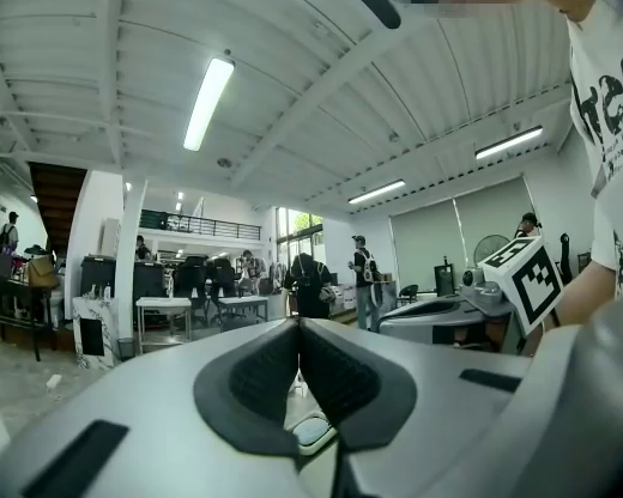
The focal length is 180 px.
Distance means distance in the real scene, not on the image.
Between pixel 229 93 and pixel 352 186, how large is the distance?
294.8 cm

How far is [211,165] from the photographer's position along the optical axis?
272.0cm

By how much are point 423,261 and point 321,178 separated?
3.21 meters

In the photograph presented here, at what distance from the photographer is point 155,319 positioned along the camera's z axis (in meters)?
2.40

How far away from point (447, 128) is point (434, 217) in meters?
2.34

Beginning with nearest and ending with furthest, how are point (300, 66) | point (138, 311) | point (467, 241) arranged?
point (300, 66)
point (138, 311)
point (467, 241)

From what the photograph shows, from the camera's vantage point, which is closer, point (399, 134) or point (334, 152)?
point (399, 134)

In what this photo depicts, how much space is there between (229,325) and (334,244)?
366.9 cm

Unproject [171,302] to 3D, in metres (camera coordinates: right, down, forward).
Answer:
(-2.064, 0.845, 2.253)

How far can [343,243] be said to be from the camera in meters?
5.45

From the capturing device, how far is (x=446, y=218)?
3793 millimetres

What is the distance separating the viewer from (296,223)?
5348mm

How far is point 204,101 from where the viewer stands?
1.19 metres

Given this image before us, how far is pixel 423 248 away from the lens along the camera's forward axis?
4202 millimetres

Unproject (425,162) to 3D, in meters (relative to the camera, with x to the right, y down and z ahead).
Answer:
(2.239, -1.627, 2.976)

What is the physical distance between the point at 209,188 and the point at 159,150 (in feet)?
3.74

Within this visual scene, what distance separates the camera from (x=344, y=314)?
4476mm

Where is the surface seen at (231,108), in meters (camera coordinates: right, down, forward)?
(-0.934, -1.670, 1.666)

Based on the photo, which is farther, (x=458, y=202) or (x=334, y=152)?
(x=458, y=202)

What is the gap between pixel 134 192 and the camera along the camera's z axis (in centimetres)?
213.1

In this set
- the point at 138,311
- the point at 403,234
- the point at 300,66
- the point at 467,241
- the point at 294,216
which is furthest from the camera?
the point at 294,216

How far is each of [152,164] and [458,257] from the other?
6.53 m

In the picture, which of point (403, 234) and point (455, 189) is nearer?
point (455, 189)
